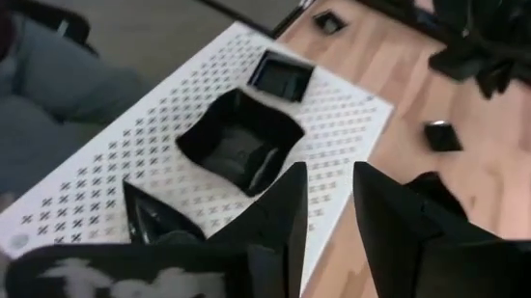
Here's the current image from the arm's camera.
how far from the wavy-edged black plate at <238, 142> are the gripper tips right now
211 millimetres

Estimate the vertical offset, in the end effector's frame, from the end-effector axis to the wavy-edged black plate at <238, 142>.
67 millimetres down

